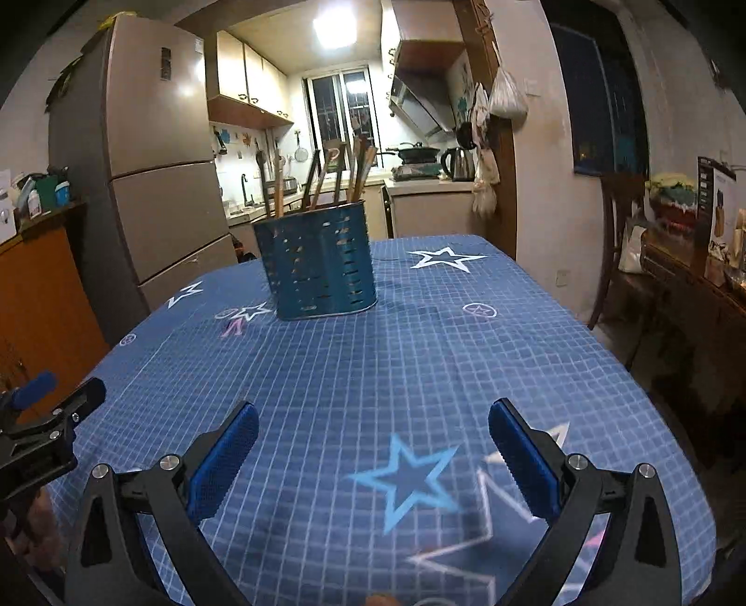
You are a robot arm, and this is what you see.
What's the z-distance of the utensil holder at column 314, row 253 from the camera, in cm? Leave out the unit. 33.8
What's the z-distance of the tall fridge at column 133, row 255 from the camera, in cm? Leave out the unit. 62.0
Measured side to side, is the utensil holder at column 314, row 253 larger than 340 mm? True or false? False
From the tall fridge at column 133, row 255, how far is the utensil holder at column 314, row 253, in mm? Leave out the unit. 708
